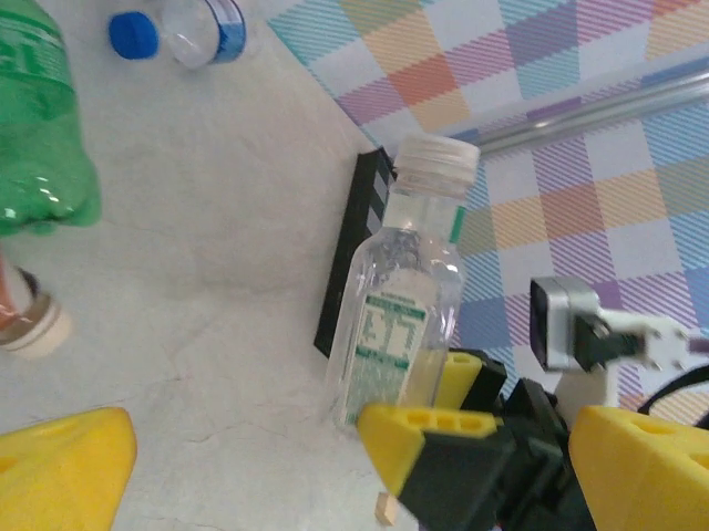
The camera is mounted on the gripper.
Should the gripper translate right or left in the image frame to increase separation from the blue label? right
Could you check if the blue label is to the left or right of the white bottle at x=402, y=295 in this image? left
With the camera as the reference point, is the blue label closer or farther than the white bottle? farther
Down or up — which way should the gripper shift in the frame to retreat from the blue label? down
